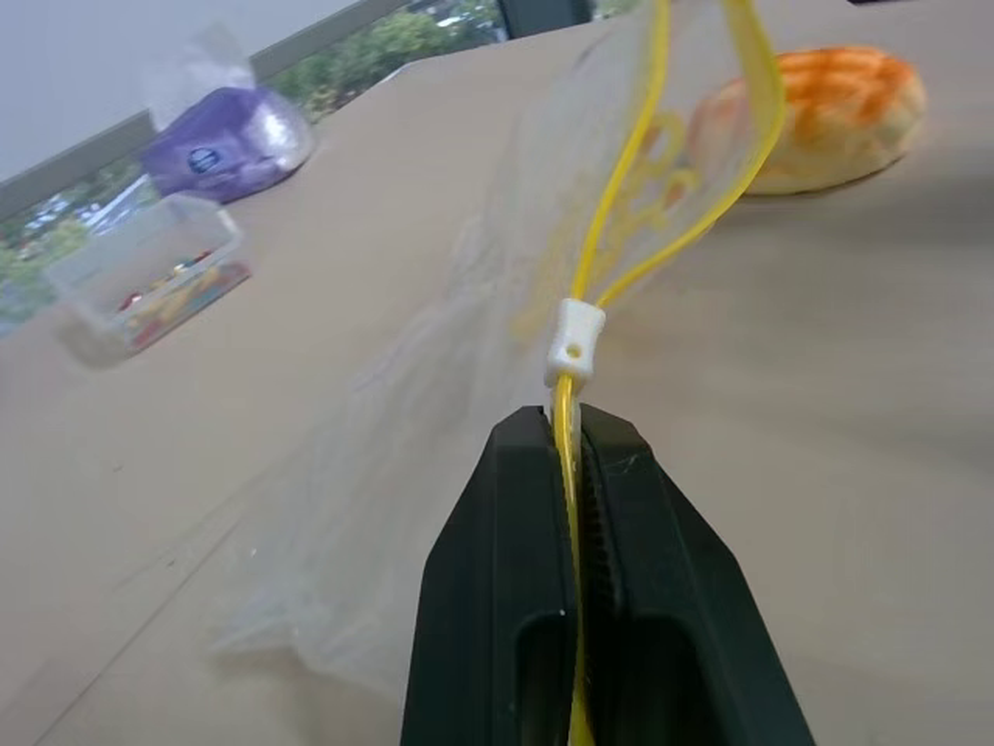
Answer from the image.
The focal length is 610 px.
Prompt: How much does the purple tissue pack at column 239, row 140 measure along its longest side?
Response: 5.2 inches.

